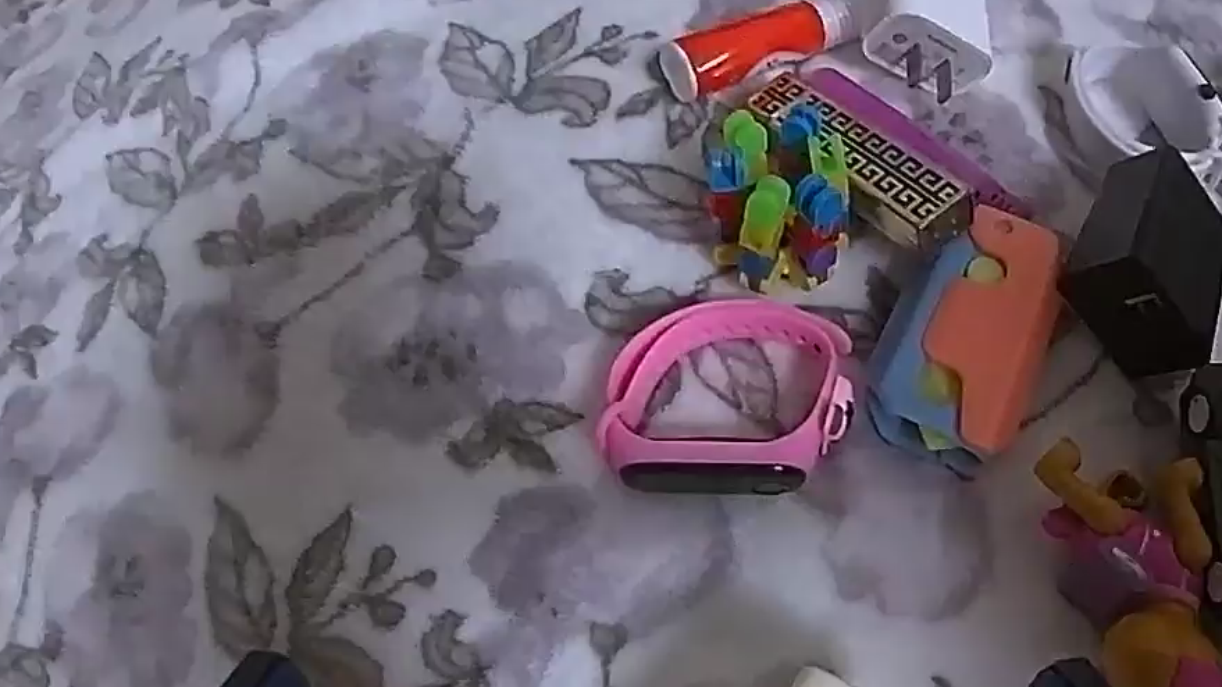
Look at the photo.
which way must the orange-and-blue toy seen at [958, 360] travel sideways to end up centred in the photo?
left
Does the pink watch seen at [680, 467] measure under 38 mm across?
no
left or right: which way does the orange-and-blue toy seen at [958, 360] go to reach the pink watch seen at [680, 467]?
left
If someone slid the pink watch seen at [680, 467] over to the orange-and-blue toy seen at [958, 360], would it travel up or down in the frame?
up
